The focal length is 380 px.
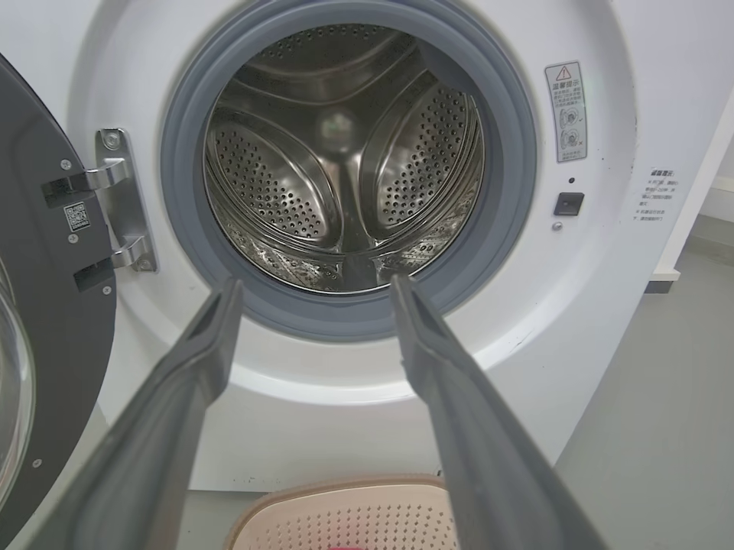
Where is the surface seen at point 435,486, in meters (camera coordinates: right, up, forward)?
(0.082, -0.258, 0.468)

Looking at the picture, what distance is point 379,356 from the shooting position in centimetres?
45.1

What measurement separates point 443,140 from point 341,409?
1.719 feet

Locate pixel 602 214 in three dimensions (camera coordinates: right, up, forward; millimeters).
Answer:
(218, 57, 367)

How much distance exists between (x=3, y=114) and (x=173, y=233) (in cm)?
16.5

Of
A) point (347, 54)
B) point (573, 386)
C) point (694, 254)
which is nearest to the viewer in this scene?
point (573, 386)

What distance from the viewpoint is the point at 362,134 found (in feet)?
2.279

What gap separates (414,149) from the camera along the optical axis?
28.49 inches

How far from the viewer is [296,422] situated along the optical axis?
1.552 ft

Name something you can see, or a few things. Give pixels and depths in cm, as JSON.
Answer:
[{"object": "bare drum", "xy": [342, 160], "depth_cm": 71.3}, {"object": "basket", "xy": [342, 515], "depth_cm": 47.9}]

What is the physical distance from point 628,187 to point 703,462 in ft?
2.106

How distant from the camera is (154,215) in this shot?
344 millimetres

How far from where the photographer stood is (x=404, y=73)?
646 mm

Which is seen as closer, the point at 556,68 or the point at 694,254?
the point at 556,68

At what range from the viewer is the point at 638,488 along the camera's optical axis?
64.4 cm

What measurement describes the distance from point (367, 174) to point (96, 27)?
0.527 meters

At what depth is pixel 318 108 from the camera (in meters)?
0.659

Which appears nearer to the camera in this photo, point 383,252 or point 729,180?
point 383,252
